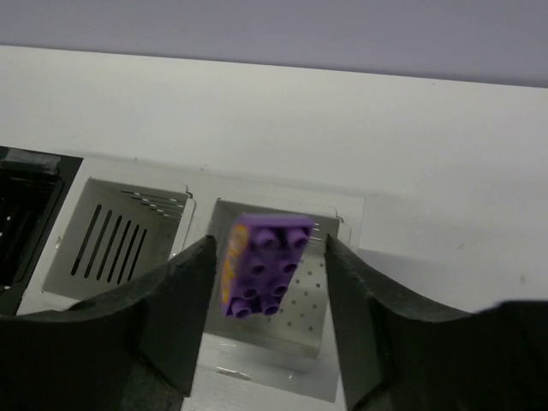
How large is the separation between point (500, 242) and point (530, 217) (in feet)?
0.125

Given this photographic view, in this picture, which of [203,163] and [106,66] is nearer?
[203,163]

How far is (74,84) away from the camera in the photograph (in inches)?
17.03

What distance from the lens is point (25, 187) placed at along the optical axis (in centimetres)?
26.8

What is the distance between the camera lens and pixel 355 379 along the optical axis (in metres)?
0.091

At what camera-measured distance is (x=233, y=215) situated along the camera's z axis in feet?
0.713

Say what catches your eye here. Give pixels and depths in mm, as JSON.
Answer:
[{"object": "purple brick", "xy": [261, 266], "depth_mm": 155}, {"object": "end white bin", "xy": [300, 318], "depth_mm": 272}]

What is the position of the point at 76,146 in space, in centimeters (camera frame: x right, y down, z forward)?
(-24.2, -6.8, 39.6)

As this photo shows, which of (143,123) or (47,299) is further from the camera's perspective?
(143,123)

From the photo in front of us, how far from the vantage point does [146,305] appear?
0.079 m

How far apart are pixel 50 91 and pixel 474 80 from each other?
1.693ft

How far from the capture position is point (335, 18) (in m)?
0.325

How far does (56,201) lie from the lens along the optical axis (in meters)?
0.217

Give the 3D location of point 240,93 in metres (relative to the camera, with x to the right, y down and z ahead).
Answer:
(-0.047, -0.128, 0.392)

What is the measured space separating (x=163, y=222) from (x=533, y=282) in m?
0.326

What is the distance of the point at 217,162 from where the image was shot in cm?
36.3

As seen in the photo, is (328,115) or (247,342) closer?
(247,342)

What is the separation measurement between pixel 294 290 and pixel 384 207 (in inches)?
4.68
